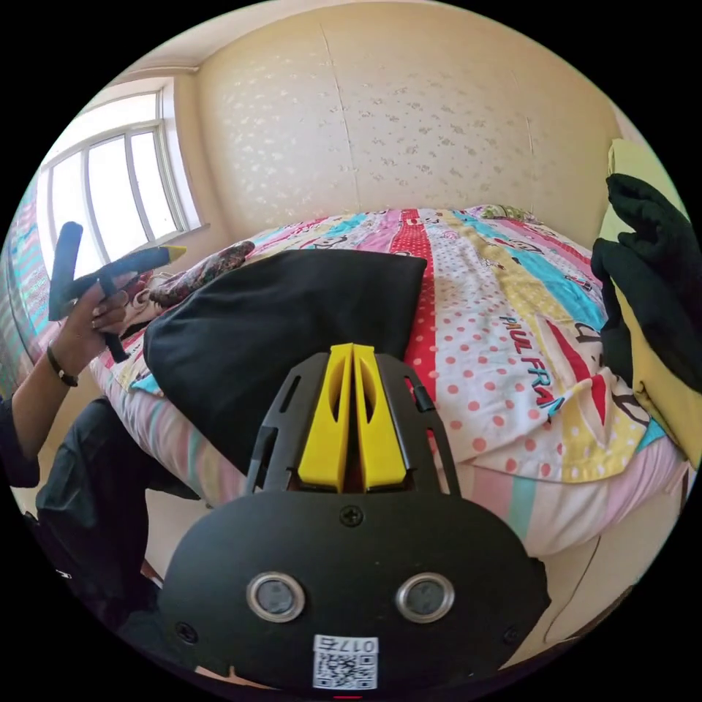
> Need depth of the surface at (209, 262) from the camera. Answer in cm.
approx. 49.7 centimetres
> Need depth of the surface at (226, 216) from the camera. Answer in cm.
approx. 147.8 centimetres
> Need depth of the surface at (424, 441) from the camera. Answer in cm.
approx. 6.7 centimetres
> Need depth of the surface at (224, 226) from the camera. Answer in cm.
approx. 151.9 centimetres
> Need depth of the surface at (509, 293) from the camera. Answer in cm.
approx. 24.3 centimetres
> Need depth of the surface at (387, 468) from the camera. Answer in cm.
approx. 6.1 centimetres
